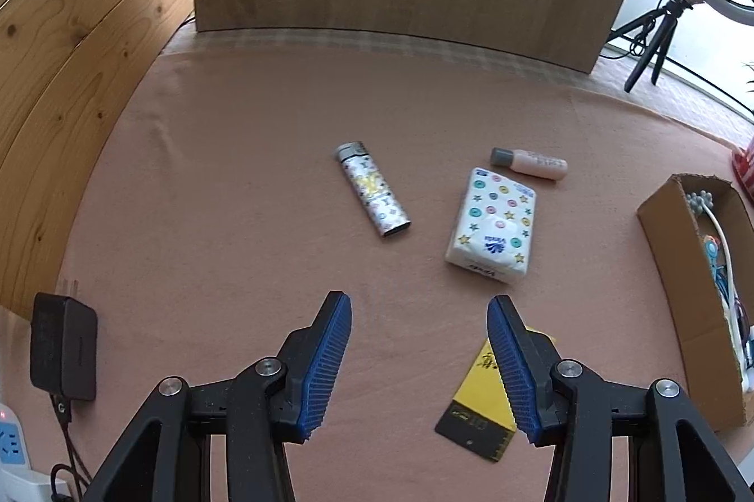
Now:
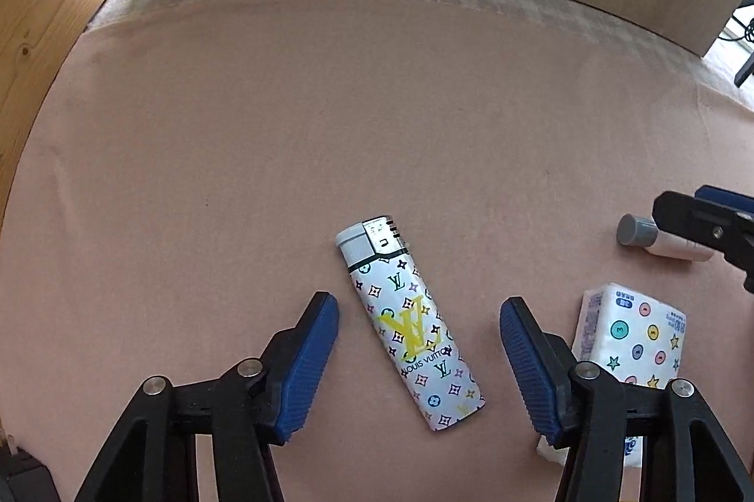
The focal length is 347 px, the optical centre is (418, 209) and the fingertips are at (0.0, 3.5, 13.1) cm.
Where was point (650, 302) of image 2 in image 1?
[505, 181]
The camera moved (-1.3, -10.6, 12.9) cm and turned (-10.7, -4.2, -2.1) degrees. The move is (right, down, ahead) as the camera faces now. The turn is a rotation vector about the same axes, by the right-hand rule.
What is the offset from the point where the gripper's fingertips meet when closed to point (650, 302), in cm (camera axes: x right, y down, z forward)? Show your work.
In image 1: (505, 181)
Lens distortion: too large to triangulate
Depth by eye: about 11.5 cm
Right of the camera: about 9.5 cm
Down from the camera: about 3.8 cm
Offset = (right, down, depth) - fingertips = (9.5, 3.8, 11.5) - (0.0, 3.5, 13.1) = (9.5, 0.3, -1.6) cm
Between the fingers? no
